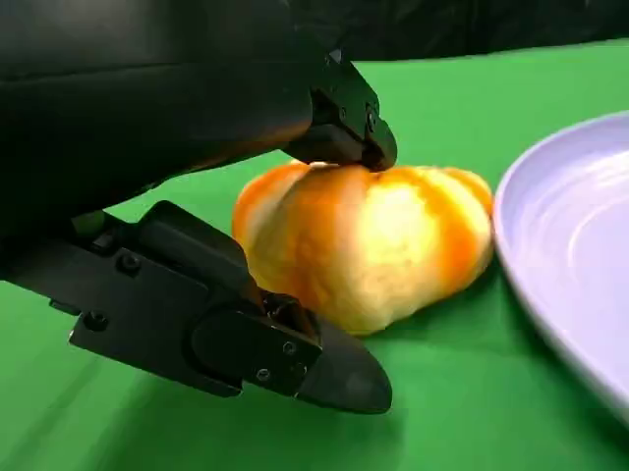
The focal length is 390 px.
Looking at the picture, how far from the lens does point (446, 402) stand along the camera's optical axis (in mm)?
115

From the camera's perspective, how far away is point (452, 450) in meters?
0.104

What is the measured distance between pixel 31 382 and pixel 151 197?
5.49 inches

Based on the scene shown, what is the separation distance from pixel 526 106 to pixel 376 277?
230mm

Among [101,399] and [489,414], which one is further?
[101,399]

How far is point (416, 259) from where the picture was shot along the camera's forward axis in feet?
0.407

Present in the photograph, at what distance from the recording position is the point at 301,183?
0.134 meters

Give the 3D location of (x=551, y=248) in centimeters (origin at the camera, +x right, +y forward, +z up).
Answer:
(9.1, 15.0, -0.5)

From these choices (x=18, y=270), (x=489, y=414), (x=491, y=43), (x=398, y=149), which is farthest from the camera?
(x=491, y=43)

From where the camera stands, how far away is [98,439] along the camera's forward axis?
0.407 feet

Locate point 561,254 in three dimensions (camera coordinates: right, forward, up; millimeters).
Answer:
(93, 148, -7)

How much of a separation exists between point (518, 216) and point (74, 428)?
7.09 inches

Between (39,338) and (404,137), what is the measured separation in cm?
23.5

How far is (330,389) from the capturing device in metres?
0.091

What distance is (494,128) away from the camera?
25.8 centimetres

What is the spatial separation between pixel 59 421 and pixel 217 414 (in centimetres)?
5.8

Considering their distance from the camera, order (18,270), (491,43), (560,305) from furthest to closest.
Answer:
(491,43), (560,305), (18,270)

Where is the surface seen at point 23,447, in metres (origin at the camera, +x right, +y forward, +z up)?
(-0.098, 0.126, -0.070)

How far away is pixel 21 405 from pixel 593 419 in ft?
0.614

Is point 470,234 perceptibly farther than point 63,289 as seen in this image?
Yes

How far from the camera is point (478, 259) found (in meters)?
0.133

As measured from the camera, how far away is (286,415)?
12.0 centimetres
